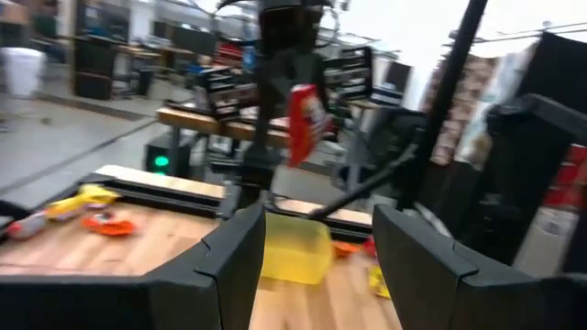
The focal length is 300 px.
From this vantage point, how far off is the red packet at [308, 115], in cm? -> ~25.7 cm
How far is the red packet at [308, 115] displaced vertically from the end effector's aim, in the end effector frame, in cm? -> 1.0 cm up
